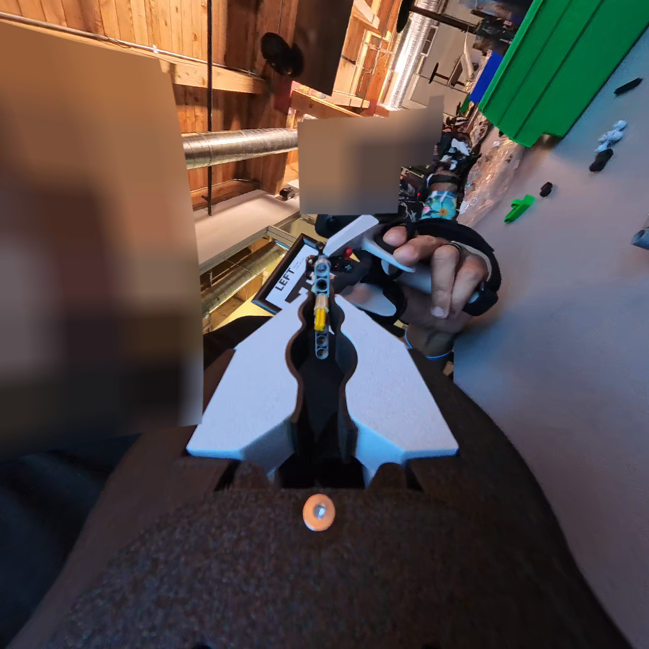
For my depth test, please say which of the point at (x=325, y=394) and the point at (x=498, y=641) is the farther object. The point at (x=325, y=394)
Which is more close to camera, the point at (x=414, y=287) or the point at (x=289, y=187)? The point at (x=414, y=287)
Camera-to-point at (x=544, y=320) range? 0.201 meters
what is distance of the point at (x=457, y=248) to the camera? 0.245 meters
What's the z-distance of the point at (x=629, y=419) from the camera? 0.116 meters
